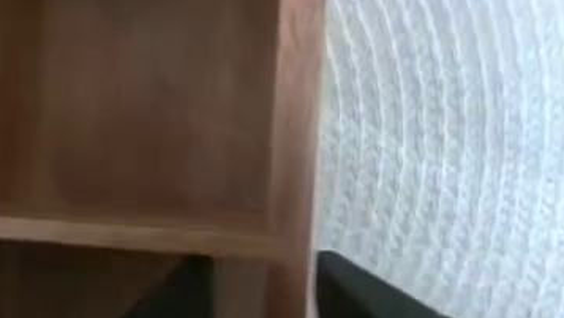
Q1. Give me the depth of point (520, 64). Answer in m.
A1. Depth: 0.13 meters.

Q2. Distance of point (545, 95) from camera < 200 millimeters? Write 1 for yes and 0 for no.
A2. 1

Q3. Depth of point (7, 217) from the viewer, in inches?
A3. Looks like 4 inches.

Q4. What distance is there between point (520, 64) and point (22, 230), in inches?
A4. Around 5 inches.

